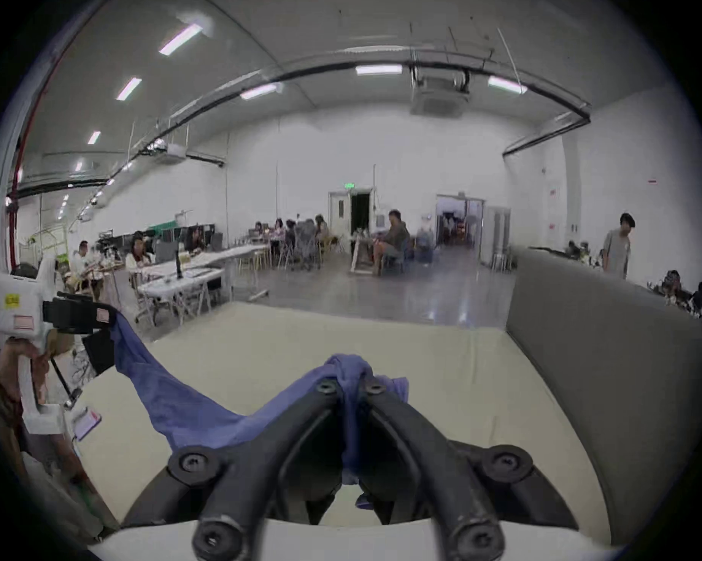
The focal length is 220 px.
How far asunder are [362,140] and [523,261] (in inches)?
270.05

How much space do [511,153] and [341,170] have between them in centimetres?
565.3

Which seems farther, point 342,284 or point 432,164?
point 432,164

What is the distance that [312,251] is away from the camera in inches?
182.81

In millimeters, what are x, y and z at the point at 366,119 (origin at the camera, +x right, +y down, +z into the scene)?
(521, -5302, 5852)

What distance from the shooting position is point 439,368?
0.83m

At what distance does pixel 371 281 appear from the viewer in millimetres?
4115

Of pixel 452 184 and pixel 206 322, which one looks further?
pixel 452 184

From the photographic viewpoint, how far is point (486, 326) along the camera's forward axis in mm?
2328

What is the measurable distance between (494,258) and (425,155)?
382.8 centimetres

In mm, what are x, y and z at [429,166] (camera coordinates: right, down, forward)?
(2513, -3633, 5971)

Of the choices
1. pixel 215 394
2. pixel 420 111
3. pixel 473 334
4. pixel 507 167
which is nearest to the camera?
pixel 215 394

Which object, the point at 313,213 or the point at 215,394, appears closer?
the point at 215,394

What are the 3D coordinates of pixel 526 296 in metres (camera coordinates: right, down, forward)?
(0.917, 0.080, 0.885)

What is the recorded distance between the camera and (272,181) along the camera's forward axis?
6.93m

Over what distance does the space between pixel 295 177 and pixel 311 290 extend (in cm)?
515.1

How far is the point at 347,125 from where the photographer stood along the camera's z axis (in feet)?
19.73

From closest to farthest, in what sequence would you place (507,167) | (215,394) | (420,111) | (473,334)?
(215,394)
(473,334)
(420,111)
(507,167)

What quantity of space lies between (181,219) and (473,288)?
11.79m

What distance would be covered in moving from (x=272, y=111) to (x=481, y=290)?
329.18 inches

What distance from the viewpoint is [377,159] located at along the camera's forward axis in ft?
20.38

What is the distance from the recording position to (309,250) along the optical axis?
4.61 metres

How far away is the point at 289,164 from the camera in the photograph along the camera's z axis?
667.1 centimetres
